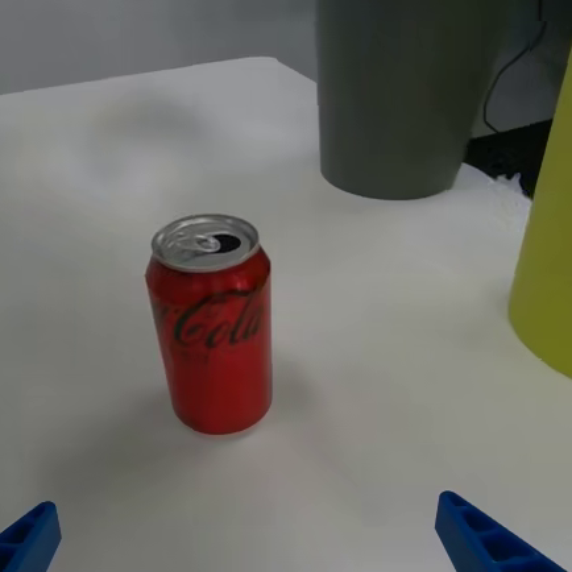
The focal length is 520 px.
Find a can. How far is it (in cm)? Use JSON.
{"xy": [211, 324], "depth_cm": 26.0}
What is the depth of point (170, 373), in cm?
30.4
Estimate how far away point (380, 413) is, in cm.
33.7
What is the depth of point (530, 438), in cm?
31.7
